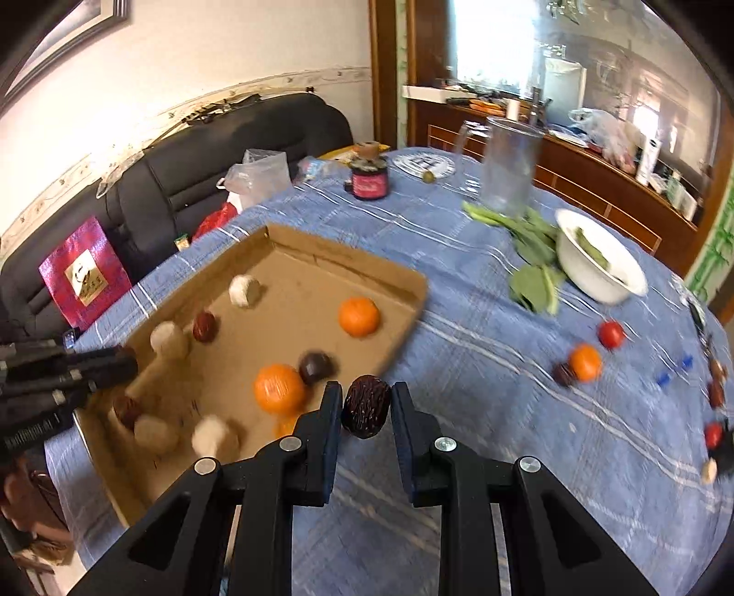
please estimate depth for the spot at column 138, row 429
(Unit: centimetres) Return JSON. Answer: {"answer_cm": 15.0}
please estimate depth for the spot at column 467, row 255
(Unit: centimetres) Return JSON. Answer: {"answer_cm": 30.9}
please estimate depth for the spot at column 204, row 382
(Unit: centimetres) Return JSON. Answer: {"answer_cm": 21.2}
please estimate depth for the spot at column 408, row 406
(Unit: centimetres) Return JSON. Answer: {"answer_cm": 9.9}
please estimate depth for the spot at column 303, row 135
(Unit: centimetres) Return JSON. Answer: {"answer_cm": 102.8}
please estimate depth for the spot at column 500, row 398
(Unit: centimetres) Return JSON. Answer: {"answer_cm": 19.8}
